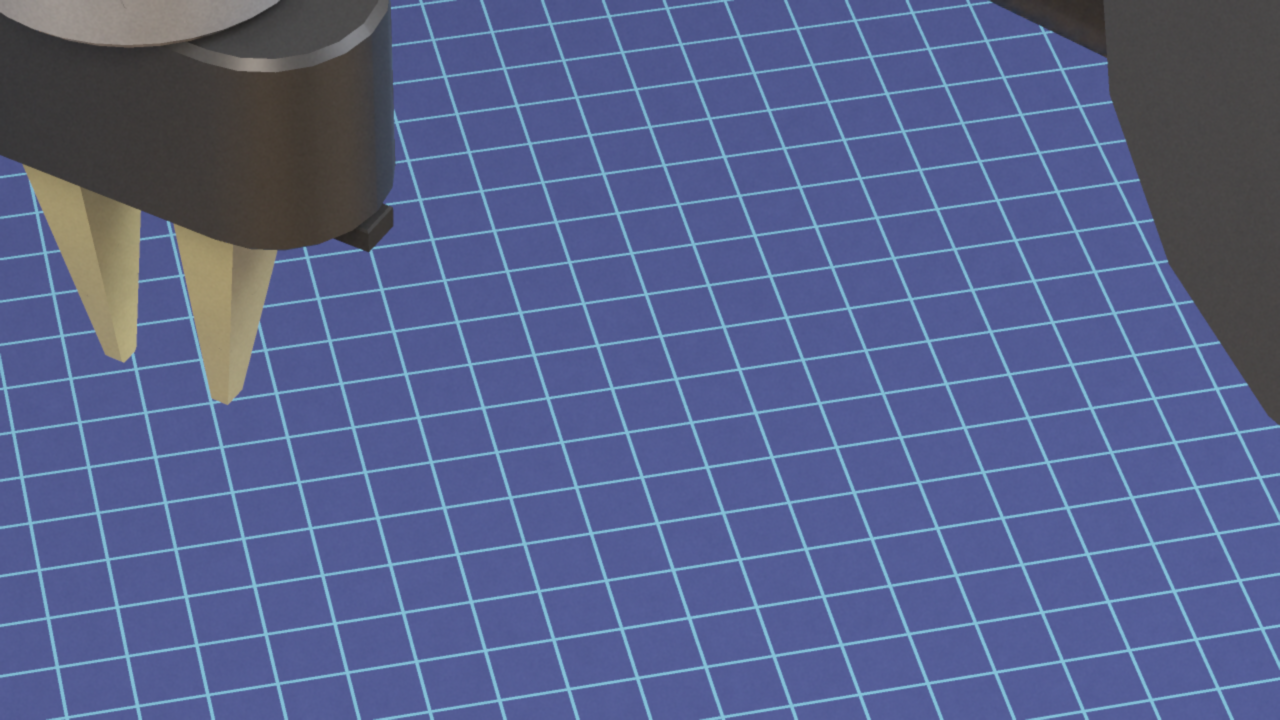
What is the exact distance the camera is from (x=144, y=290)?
7.298 feet

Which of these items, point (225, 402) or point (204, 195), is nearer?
point (204, 195)

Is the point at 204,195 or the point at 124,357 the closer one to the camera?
the point at 204,195

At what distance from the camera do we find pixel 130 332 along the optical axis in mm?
961

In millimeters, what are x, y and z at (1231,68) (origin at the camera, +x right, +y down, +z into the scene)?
(65, -32, 490)

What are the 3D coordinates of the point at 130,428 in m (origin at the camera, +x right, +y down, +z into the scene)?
(-0.247, 0.033, 2.149)

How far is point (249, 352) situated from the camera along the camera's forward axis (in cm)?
94.8

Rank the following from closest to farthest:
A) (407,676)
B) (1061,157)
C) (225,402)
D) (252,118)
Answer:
1. (252,118)
2. (225,402)
3. (407,676)
4. (1061,157)

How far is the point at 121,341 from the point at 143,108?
0.321 feet

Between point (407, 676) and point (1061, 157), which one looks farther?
point (1061, 157)

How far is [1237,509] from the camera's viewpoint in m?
2.115

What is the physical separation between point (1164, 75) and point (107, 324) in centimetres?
48.5

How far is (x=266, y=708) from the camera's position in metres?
2.013

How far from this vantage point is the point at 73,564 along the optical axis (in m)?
2.080

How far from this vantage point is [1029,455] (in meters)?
2.142

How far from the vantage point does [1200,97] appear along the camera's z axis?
49.7 cm

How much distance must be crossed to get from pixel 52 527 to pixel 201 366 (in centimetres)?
13.0

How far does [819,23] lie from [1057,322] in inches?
10.47

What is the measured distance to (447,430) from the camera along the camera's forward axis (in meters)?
2.151

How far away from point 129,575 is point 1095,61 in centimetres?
62.3

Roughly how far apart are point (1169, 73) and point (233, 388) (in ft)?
1.557

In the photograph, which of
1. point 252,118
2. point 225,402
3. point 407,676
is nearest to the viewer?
point 252,118

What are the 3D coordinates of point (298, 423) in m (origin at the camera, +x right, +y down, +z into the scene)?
(-0.166, 0.031, 2.153)
